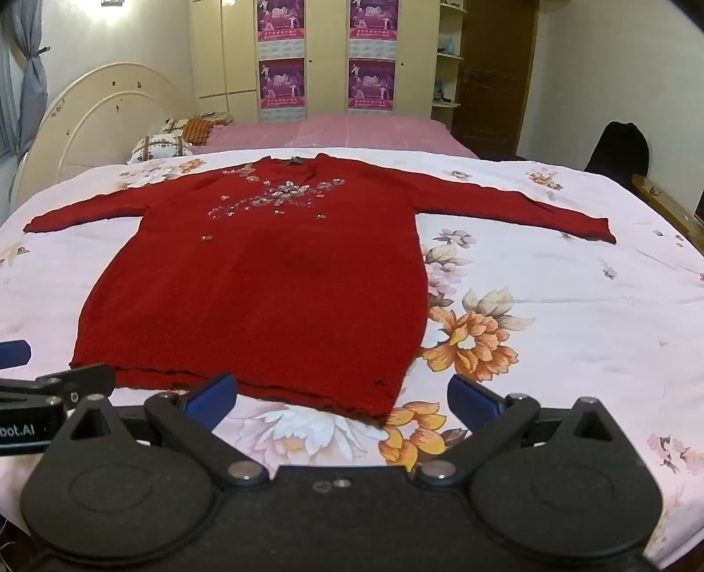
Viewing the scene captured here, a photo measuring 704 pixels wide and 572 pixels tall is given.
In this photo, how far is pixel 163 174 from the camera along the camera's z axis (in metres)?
0.61

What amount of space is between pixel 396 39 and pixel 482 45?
1029 millimetres

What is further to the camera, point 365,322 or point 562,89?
point 562,89

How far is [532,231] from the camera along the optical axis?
1.529 feet

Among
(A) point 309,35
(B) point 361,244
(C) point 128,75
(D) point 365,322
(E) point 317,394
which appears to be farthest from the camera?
(A) point 309,35

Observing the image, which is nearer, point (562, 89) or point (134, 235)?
point (134, 235)

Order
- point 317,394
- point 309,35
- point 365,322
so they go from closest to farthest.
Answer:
point 317,394 → point 365,322 → point 309,35

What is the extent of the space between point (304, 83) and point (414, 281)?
2618 mm

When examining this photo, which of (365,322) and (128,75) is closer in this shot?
(365,322)

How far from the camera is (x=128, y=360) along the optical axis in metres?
0.26

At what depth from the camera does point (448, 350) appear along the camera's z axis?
296mm

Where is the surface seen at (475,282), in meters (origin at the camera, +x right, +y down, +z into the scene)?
(0.151, -0.025, 0.372)

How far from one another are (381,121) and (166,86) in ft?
5.03

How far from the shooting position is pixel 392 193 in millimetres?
513

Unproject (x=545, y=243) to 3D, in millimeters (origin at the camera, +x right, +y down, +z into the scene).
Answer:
(307, -95, 443)

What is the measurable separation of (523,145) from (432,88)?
4.621 feet

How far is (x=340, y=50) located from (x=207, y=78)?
1131mm

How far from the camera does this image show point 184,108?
6.557 feet

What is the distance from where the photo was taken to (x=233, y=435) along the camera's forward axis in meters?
0.22

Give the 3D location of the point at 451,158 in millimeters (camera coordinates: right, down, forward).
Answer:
(239, -336, 685)

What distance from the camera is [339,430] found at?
0.23m

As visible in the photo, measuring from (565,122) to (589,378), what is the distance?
315.1cm

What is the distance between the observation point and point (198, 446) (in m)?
0.07
